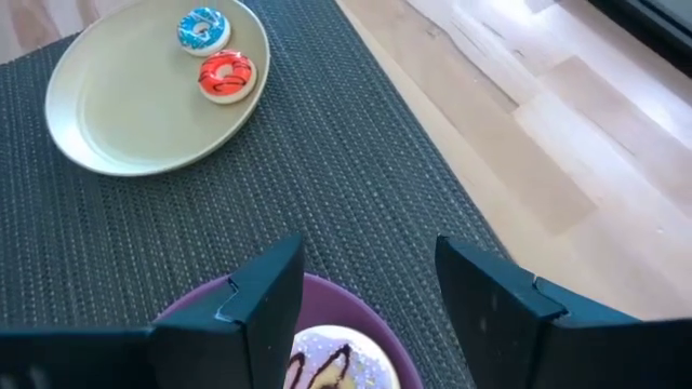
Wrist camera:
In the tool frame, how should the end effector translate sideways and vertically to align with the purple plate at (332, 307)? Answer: 18 mm left, 86 mm down
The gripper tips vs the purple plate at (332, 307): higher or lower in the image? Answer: higher
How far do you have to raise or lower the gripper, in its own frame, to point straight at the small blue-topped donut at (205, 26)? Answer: 87 mm up
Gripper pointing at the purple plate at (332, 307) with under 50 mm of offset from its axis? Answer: no
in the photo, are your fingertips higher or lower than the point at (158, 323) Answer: higher
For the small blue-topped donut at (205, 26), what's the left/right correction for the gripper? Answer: 137 mm left
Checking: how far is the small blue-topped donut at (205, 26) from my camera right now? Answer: 321 mm
